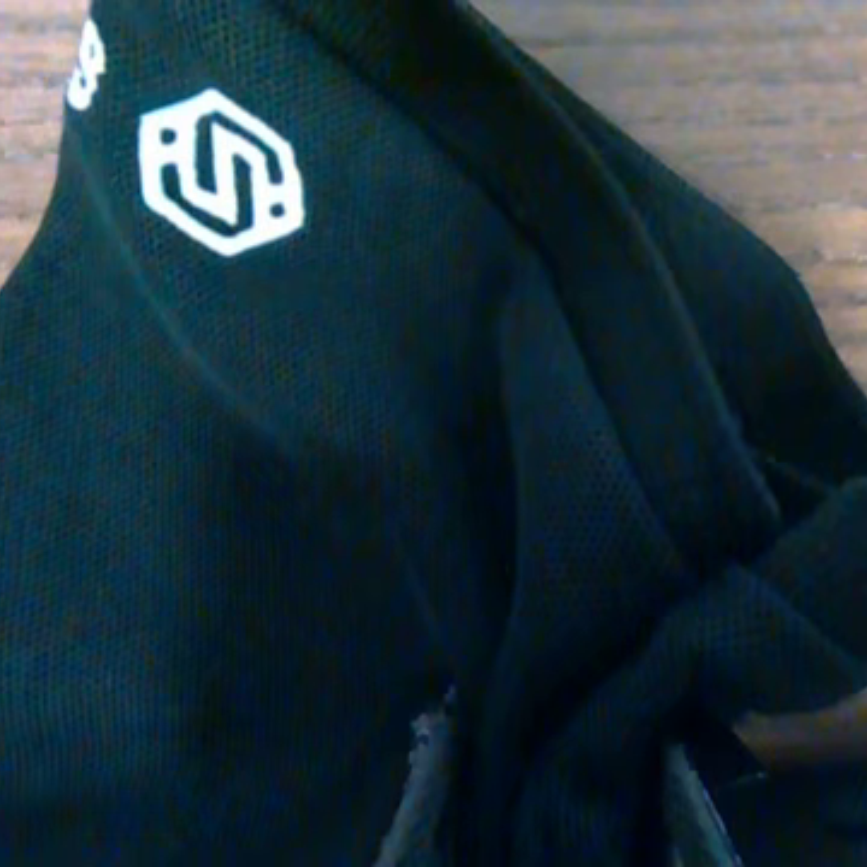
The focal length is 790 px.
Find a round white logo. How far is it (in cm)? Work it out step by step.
Pixel: (210, 205)
Edge pixels: (143, 199), (291, 147)
Apparent size = sqrt((291 - 143)^2 + (199 - 147)^2) = 157 px
Real size: about 2.1 cm
Depth = focal length * real size / apparent size = 790 * 2.1 / 157 = 10.6 cm
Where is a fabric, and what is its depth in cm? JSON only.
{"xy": [403, 429], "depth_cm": 10.5}
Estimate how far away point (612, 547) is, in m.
0.100
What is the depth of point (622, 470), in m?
0.100
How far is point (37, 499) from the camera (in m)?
0.103
